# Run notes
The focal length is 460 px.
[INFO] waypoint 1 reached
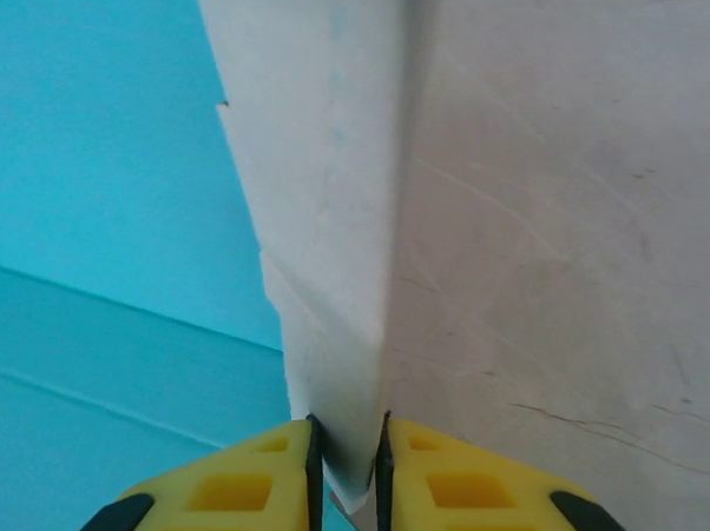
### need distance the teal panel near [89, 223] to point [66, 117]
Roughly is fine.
34 millimeters.

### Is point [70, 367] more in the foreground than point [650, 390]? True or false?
False.

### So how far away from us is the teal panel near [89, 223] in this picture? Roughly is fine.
143 millimeters.

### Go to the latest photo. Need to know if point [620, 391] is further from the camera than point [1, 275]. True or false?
False.

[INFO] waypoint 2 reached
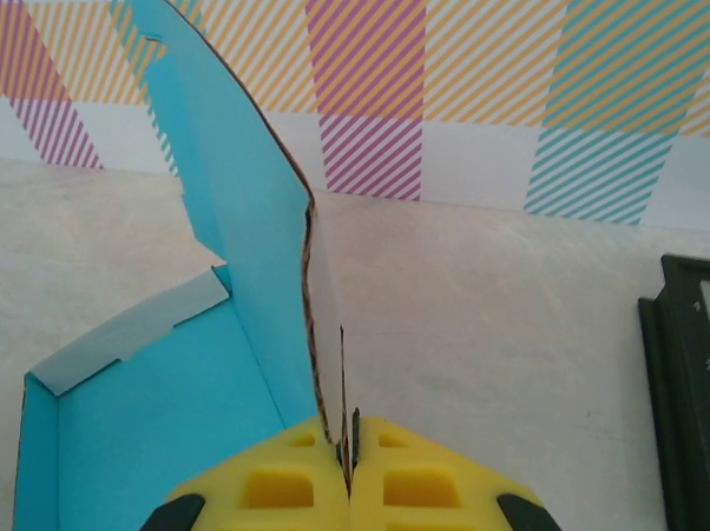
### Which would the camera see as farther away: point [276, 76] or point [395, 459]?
Point [276, 76].

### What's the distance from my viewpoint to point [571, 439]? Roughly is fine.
249 millimeters.

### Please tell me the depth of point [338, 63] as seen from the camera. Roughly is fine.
355 millimeters.

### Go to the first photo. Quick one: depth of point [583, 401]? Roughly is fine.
104 millimeters.

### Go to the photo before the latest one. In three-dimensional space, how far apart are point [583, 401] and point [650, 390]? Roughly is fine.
14 millimeters.

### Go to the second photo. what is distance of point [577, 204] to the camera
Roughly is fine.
377 millimeters.

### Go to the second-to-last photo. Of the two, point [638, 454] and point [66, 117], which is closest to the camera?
Point [638, 454].

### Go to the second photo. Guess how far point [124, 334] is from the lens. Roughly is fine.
294 millimeters.

